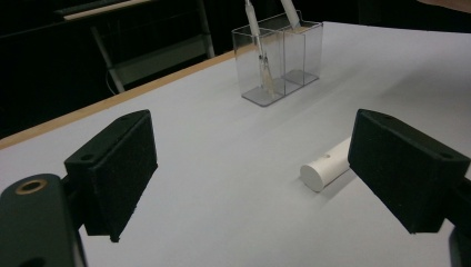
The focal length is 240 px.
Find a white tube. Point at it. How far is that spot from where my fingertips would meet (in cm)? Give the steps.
Where the fingertips would meet: pixel (257, 137), depth ≈ 11.2 cm
White tube: pixel (319, 171), depth ≈ 20.8 cm
Ahead = object depth − fingertip depth = 20.8 − 11.2 = 9.6 cm
Right of the fingertips ≈ 6.3 cm
Down from the fingertips ≈ 3.1 cm
Straight-line distance = √(ahead² + right² + down²) = √(9.6² + 6.3² + 3.1²) = 11.9 cm
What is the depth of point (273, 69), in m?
0.332
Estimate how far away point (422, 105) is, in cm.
30.2
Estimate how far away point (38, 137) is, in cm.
38.5
